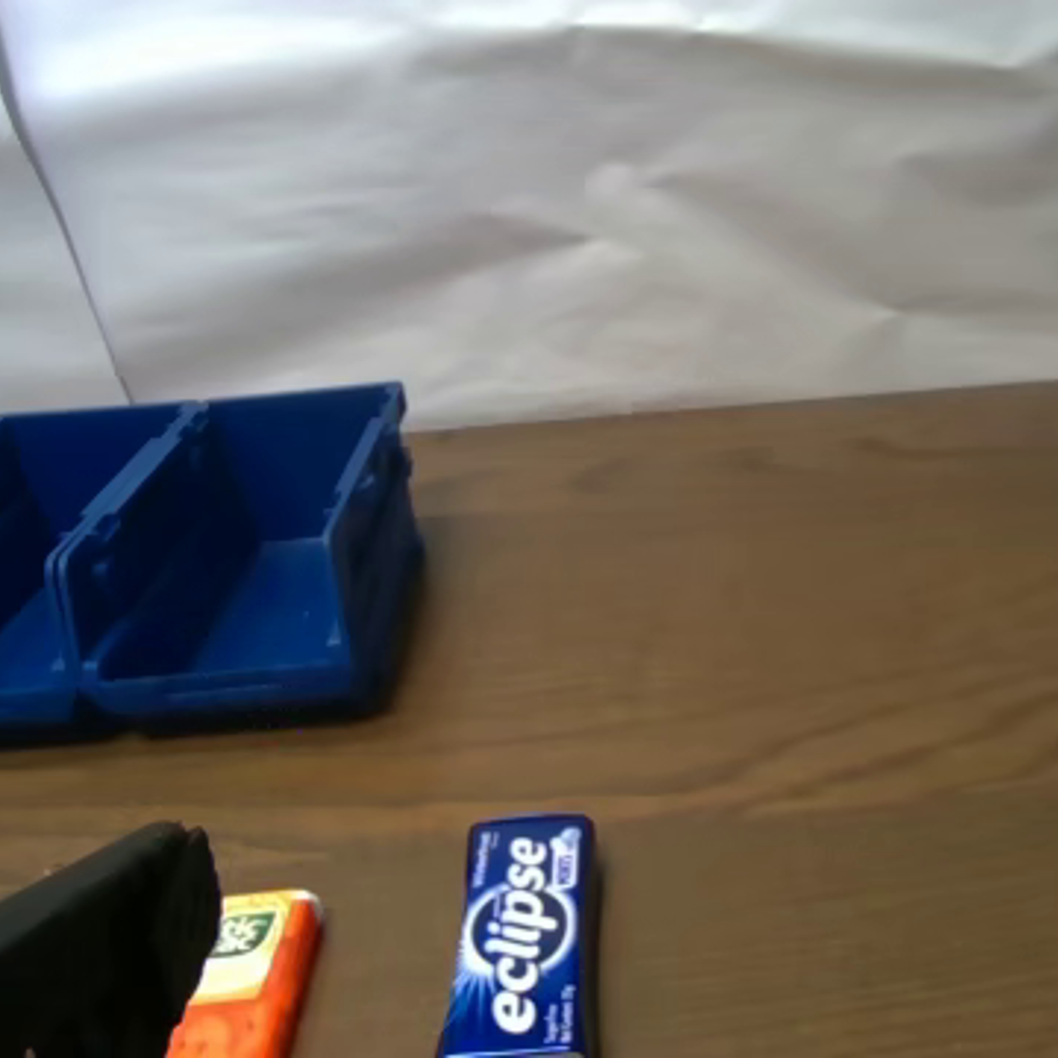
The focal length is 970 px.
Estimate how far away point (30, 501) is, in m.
0.469
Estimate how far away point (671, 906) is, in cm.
29.5
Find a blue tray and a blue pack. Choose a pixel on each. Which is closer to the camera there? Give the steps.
Blue tray: pixel (145, 559), depth: about 38.5 cm
Blue pack: pixel (533, 897), depth: about 26.2 cm
Compare the depths: 26.2 < 38.5
Answer: blue pack
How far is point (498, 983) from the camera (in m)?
0.243
